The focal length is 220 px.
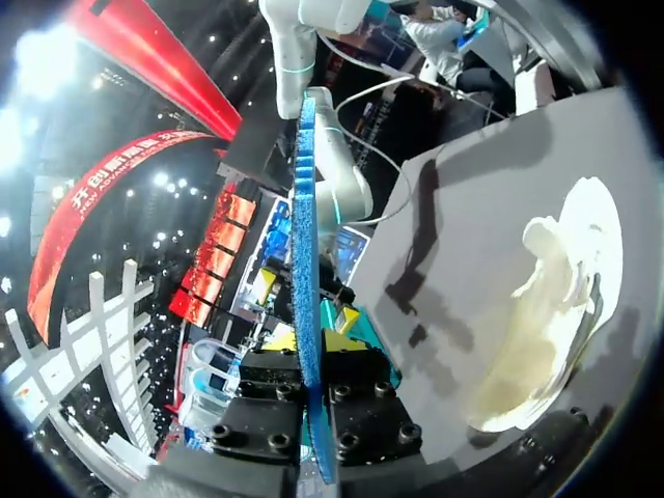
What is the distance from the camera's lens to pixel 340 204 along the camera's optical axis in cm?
40.8

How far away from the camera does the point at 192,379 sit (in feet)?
14.31

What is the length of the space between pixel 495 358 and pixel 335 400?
0.29m

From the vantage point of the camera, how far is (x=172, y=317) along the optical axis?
5.68 meters

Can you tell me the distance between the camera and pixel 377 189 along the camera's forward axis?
2.23m

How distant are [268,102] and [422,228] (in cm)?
267.7

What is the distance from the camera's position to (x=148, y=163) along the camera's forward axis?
3.38 m

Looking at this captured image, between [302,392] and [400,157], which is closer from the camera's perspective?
[302,392]

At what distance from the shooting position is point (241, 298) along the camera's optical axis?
6.10 m

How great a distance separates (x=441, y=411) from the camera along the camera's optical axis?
0.767 ft

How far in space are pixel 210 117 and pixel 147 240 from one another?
11.539ft

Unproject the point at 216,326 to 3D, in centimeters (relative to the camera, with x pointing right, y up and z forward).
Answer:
(-333.6, -239.8, 588.2)

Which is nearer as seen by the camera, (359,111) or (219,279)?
(359,111)

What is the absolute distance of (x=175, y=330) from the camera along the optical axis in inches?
223.96

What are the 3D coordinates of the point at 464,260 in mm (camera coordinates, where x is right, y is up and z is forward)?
(266, -24, 359)

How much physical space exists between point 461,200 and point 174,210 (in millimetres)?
6374

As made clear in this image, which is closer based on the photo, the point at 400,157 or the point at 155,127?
the point at 400,157
